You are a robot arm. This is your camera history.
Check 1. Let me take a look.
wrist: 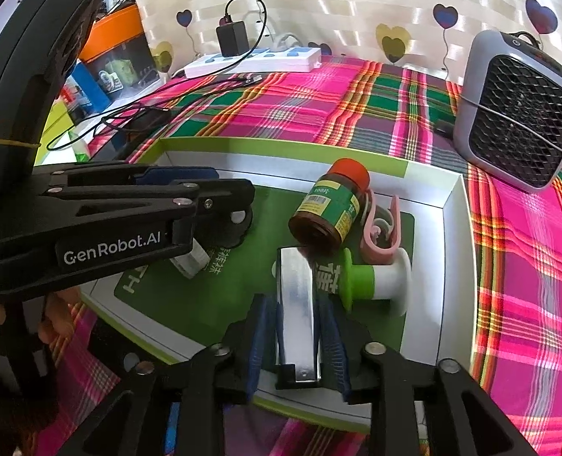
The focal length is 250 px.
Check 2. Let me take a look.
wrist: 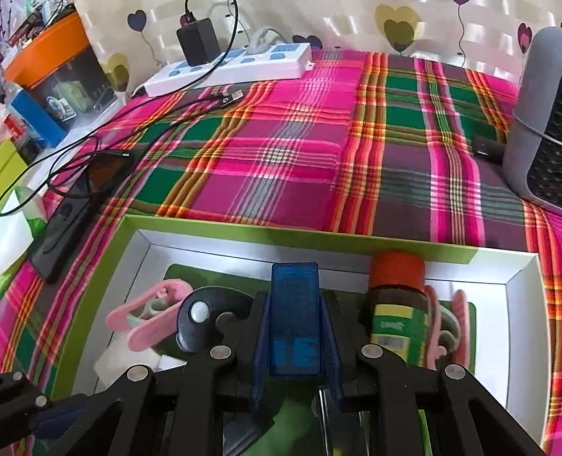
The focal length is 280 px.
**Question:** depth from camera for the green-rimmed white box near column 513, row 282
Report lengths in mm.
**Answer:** Roughly 106 millimetres from the viewpoint.

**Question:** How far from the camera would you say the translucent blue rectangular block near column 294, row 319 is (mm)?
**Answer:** Somewhere near 109 millimetres.

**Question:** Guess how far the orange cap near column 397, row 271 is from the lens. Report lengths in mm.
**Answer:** The orange cap near column 397, row 271 sits about 109 millimetres away.

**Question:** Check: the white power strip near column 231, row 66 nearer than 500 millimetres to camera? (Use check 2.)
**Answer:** yes

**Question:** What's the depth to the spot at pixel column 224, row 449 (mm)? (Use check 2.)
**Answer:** I'd say 83 millimetres.

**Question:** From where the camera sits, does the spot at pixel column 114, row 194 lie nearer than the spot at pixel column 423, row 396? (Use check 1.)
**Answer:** no

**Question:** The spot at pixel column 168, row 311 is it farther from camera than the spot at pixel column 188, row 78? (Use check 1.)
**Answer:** no

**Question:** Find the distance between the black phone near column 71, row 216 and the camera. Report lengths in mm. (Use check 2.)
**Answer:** The black phone near column 71, row 216 sits about 220 millimetres away.

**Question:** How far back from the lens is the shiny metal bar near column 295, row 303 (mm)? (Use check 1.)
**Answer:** 120 millimetres or so.

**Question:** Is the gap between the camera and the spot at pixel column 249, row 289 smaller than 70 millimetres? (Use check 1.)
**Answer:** no

